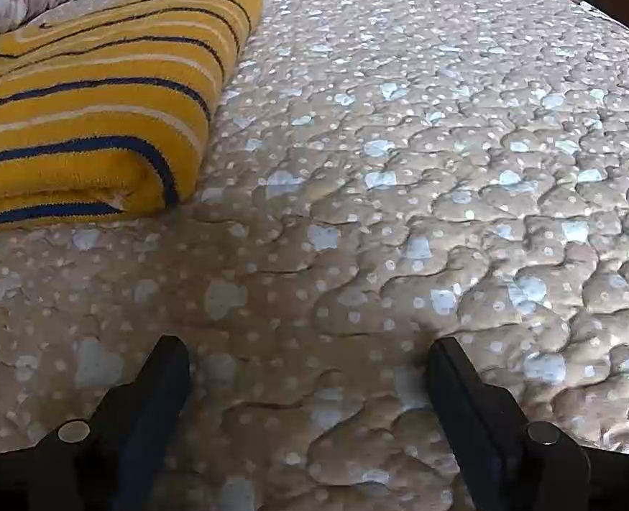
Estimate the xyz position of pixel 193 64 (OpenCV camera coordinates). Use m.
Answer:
(-0.055, -0.086, 0.182)

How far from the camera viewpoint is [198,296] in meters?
0.142

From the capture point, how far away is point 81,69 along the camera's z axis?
174 millimetres

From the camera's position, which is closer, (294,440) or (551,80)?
(294,440)

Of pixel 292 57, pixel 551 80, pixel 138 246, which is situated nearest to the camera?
pixel 138 246

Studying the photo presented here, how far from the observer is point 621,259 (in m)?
0.139

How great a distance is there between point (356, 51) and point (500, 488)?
291mm

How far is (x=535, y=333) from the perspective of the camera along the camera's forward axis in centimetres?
12.3

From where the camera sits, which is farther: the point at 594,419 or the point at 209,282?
the point at 209,282

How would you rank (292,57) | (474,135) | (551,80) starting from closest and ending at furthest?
(474,135) < (551,80) < (292,57)

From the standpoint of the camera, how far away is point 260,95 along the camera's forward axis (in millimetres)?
242

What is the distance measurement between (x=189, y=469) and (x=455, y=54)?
0.976 ft

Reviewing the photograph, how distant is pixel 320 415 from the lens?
4.42 inches

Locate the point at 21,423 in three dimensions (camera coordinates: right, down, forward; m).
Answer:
(-0.090, 0.054, 0.108)

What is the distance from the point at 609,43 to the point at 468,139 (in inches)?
10.35

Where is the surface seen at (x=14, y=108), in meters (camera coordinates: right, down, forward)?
(-0.141, -0.067, 0.163)

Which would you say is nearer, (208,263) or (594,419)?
(594,419)

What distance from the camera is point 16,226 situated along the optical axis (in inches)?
6.62

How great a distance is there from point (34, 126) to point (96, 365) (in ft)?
0.341

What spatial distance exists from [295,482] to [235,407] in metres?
0.027

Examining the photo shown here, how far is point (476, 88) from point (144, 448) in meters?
0.248

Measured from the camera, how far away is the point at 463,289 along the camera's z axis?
13.8cm

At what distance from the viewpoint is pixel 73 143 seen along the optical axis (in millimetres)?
143
